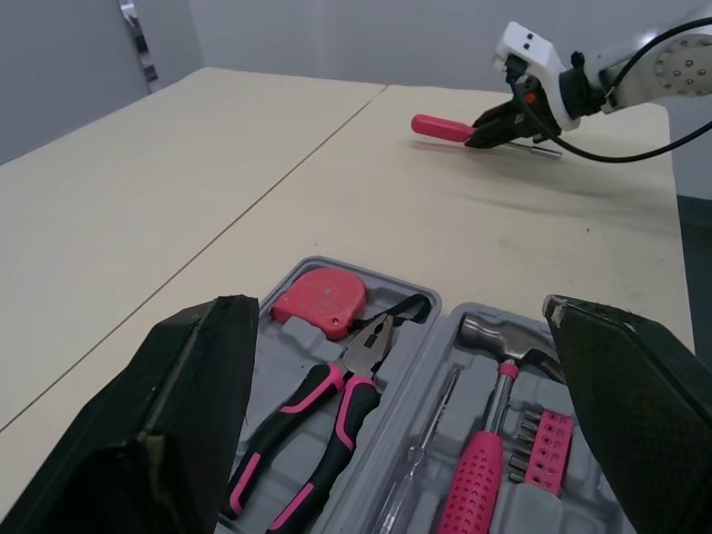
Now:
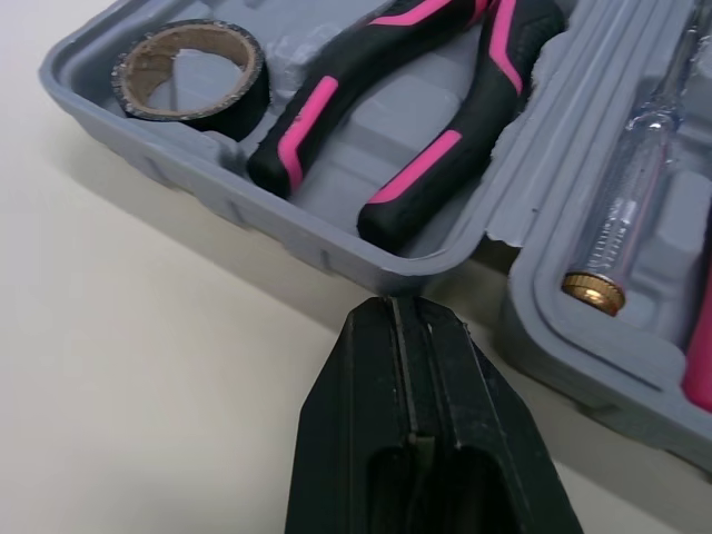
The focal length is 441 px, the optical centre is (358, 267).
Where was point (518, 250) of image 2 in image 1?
out of view
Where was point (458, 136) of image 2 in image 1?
[312, 486]
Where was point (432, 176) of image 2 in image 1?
[297, 511]
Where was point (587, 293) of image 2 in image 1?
out of view
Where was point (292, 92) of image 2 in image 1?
[241, 454]
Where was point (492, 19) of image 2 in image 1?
[340, 404]
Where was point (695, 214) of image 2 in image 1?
[428, 517]
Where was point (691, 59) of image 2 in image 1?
[436, 421]
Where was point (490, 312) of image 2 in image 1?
out of view
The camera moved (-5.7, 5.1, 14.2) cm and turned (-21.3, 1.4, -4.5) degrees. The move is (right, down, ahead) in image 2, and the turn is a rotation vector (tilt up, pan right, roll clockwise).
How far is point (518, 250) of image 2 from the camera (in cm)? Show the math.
Same point in image 1: out of view, so can't triangulate
Depth by eye ≈ 8.8 cm
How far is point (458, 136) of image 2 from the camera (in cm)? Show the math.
Same point in image 1: (312, 486)
Lens distortion: small
Corrected for the turn = (312, 486) rotated by (21.3, -1.4, 4.5) degrees = (297, 303)
Disparity in y = 303 - 136 = 167 px
Pixels from centre = 303 - 267 = 36 px
Depth = (focal length · move down - pixels from centre · move ahead) / disparity = (441 · 5.1 - 36 · 14.2) / 167 = (2249.1 - 511.2) / 167 = 1737.9 / 167 = 10.4 cm
